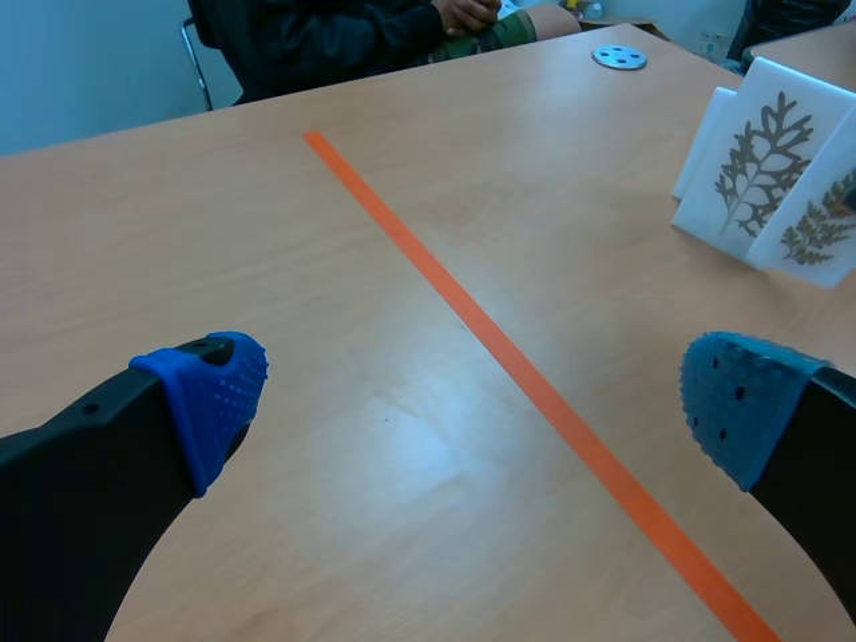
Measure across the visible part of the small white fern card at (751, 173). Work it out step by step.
True size ≈ 14.1 cm
Opposite edges: (710, 243), (808, 77)
Size in the image = √((808 − 710)² + (243 − 77)²) = 193 px
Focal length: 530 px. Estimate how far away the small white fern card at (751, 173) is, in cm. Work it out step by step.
Distance from the camera = focal length × true size ÷ size in the image = 530 × 14.1 ÷ 193 = 38.7 cm
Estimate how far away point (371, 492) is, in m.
0.299
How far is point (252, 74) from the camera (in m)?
0.833
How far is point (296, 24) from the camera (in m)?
0.765
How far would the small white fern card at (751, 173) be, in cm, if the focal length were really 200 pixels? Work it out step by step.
Distance from the camera = focal length × true size ÷ size in the image = 200 × 14.1 ÷ 193 = 14.6 cm
